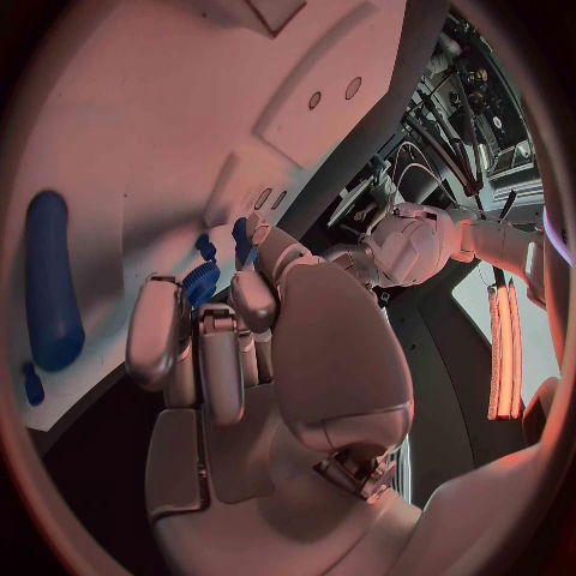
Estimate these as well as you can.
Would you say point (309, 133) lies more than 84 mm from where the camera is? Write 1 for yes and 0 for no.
1
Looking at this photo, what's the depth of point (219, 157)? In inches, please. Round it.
About 3 in from the camera.
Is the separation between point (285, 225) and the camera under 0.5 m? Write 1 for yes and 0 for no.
1
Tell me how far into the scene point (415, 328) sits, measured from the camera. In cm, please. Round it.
It's about 178 cm away.
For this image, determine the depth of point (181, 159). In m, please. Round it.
I'd estimate 0.06 m.
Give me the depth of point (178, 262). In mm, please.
Roughly 122 mm from the viewpoint.
